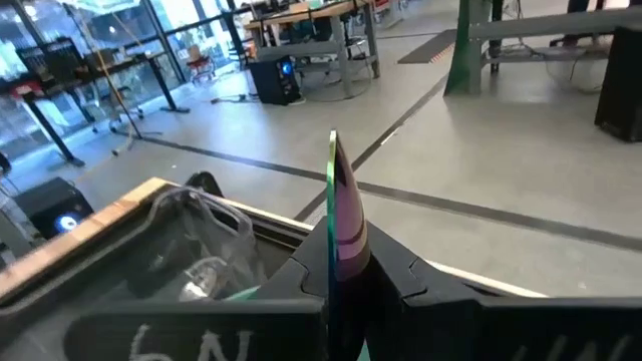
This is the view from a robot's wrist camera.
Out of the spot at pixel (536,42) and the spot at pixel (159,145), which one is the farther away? the spot at pixel (159,145)
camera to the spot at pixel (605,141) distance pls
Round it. approx. 1.8 meters
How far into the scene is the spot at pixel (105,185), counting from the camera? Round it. approx. 2.8 meters
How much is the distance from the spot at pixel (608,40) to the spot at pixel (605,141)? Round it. approx. 0.9 meters
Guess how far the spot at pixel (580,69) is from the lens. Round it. approx. 2.5 meters
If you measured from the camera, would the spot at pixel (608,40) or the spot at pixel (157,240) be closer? the spot at pixel (157,240)
